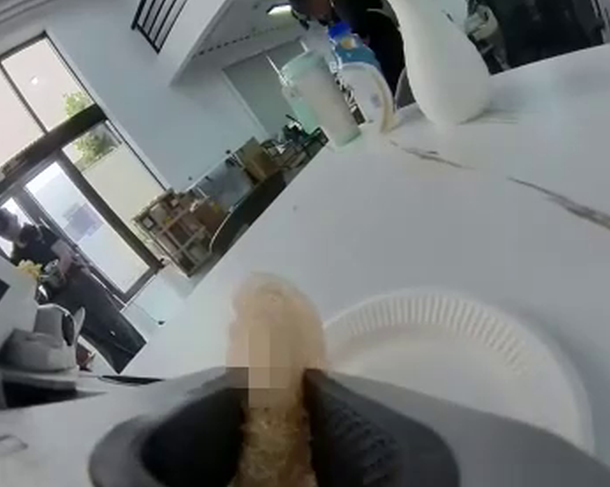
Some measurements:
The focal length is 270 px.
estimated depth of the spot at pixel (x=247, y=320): 0.10 metres
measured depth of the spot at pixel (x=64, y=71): 2.75 metres
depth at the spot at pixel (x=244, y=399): 0.09 metres
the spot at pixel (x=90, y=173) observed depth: 3.20 metres
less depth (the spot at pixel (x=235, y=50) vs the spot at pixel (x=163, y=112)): The spot at pixel (x=163, y=112)
